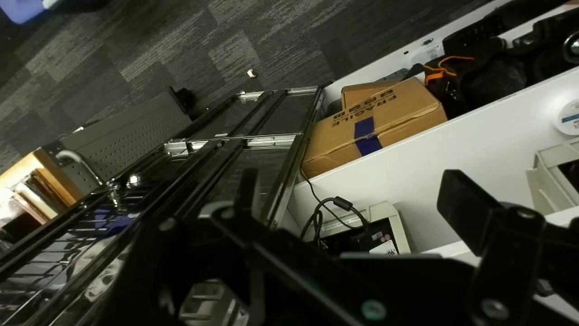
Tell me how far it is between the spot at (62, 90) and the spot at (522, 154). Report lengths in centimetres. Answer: 232.9
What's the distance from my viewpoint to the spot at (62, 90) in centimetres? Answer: 201.2
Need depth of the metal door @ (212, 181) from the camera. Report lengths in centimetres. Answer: 70.0
